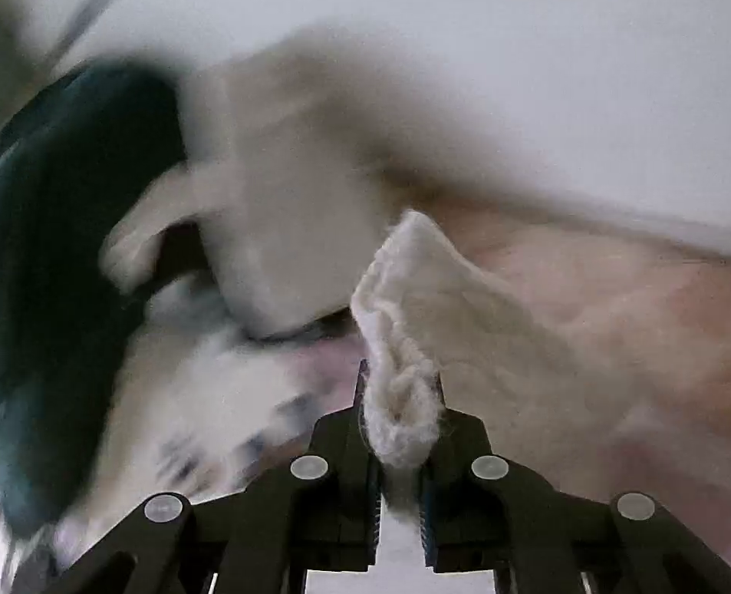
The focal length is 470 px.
**Question:** Distance of the spot at pixel (475, 526) from the lens (inches)?
**Answer:** 3 inches

**Question:** Distance of the spot at pixel (26, 176) from the lens (inches)?
**Answer:** 18 inches

**Question:** Distance of the spot at pixel (48, 285) from the lens (inches)?
**Answer:** 19 inches

**Question:** Distance of the spot at pixel (637, 214) from the lens (inches)?
**Answer:** 8 inches

**Question:** Distance of the spot at pixel (444, 561) from the lens (inches)?
**Answer:** 3 inches

**Question:** Distance of the spot at pixel (252, 143) from the lens (inches)?
**Answer:** 12 inches

